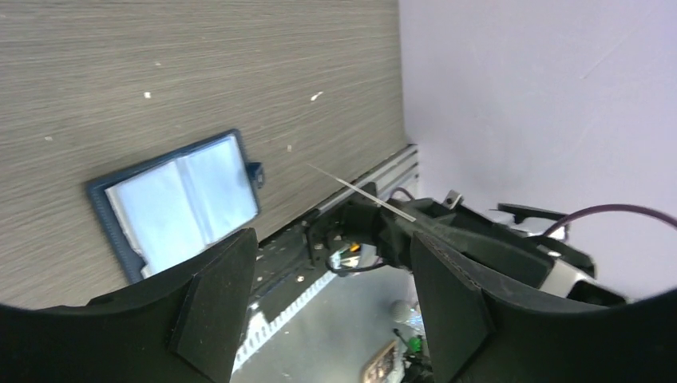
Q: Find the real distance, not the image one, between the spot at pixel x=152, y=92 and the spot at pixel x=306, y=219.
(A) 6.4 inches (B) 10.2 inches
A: (B) 10.2 inches
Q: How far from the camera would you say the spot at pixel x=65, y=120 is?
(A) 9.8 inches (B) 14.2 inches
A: (A) 9.8 inches
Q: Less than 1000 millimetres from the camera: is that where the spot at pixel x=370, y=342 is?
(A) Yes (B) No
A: (A) Yes
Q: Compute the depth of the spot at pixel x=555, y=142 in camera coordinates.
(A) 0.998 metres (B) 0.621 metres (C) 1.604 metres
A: (B) 0.621 metres
